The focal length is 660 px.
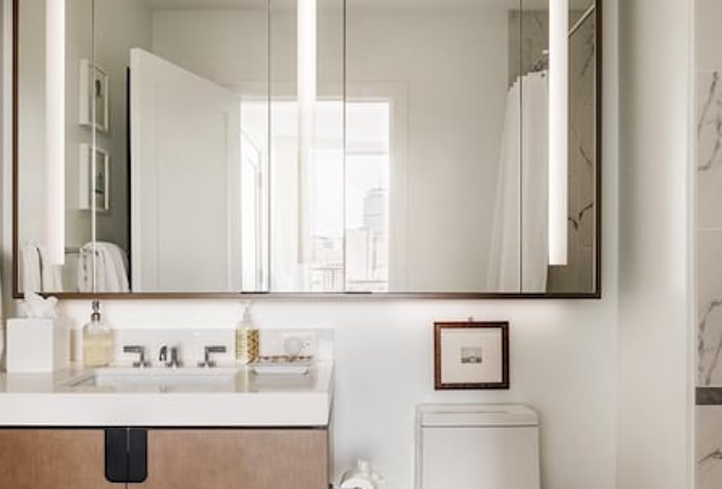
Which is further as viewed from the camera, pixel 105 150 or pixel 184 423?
pixel 105 150

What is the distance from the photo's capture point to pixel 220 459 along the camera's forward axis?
1.50 metres

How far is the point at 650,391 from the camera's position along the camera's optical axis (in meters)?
1.72

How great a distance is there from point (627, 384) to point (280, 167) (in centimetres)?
120

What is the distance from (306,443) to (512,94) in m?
1.14

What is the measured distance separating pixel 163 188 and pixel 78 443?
76 cm

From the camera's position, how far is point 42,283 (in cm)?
193

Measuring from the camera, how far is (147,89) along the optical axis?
6.36 feet

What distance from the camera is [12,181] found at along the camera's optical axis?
1992mm

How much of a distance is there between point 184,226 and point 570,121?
3.82 ft

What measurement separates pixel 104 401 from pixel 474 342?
3.38 ft

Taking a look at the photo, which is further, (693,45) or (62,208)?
(62,208)

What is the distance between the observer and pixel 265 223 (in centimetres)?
192

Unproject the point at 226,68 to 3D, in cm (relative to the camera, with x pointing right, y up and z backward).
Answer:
(-39, 51, -194)

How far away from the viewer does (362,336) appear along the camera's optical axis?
198 centimetres

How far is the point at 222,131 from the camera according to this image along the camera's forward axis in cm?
192

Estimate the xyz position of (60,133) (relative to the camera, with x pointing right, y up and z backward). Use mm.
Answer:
(-847, 313, -1880)

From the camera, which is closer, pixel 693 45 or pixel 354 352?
pixel 693 45

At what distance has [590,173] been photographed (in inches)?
75.4

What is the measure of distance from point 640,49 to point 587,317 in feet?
2.57

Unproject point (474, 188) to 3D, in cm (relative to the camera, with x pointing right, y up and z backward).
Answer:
(33, 17, -193)
